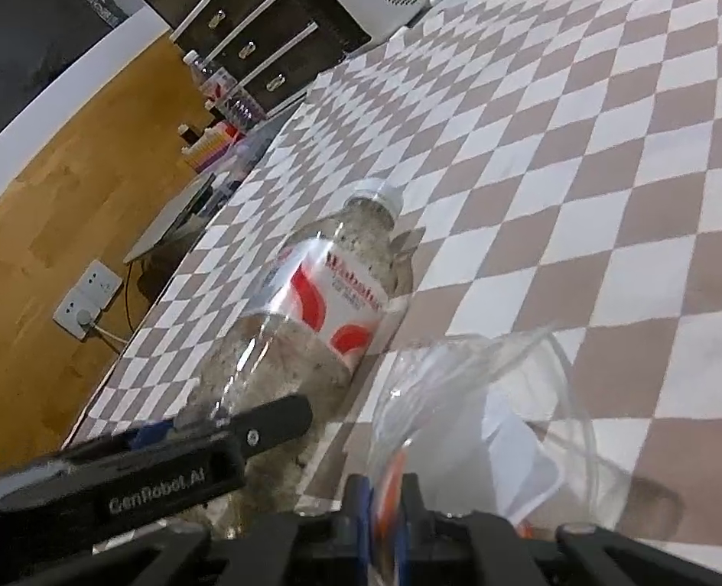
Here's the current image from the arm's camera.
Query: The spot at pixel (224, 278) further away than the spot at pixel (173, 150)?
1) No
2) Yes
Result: 1) No
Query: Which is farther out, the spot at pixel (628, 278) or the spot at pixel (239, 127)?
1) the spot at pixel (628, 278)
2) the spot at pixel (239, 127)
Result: 2) the spot at pixel (239, 127)
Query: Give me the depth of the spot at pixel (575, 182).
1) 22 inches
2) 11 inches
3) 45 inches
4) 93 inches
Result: 2) 11 inches
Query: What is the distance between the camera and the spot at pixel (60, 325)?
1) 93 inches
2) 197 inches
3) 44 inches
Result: 3) 44 inches
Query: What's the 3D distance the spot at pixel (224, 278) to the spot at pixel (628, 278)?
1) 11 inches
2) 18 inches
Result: 2) 18 inches
